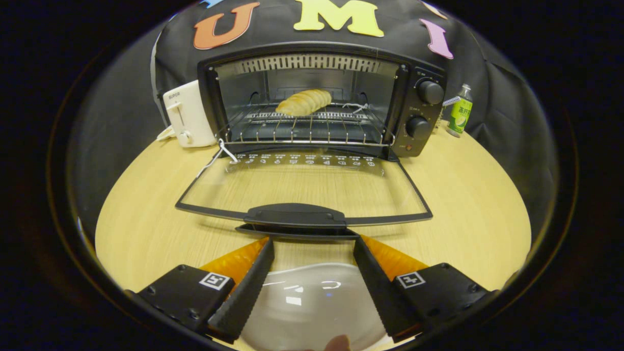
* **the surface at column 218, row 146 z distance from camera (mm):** 273
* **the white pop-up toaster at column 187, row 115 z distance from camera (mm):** 210
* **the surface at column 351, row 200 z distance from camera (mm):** 181
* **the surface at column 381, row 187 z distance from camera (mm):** 195
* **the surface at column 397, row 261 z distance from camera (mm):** 86
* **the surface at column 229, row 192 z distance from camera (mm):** 189
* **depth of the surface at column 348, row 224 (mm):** 109
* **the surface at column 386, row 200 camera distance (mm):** 179
